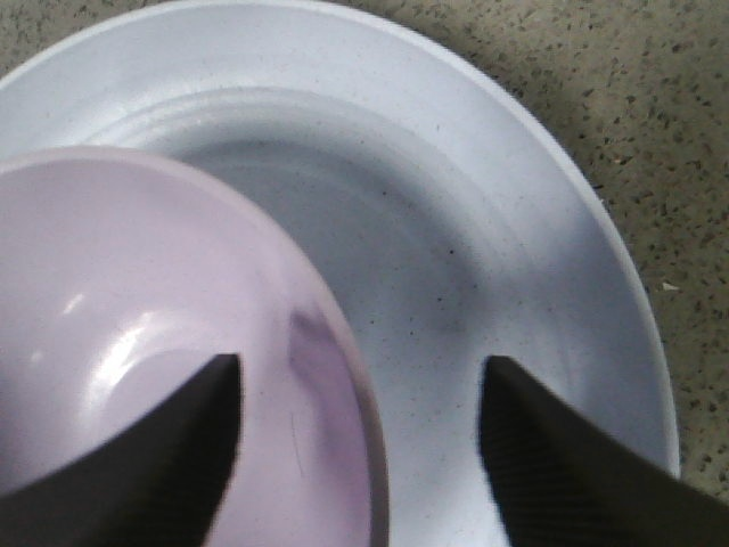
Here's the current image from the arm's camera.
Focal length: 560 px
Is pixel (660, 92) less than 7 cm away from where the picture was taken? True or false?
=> False.
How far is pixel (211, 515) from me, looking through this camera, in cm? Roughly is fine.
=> 10 cm.
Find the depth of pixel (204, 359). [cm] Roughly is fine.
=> 16 cm.
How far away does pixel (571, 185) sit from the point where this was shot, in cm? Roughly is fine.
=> 13 cm.
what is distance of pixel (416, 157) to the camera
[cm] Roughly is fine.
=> 16 cm.
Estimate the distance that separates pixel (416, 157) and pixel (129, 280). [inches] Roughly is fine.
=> 3 in.
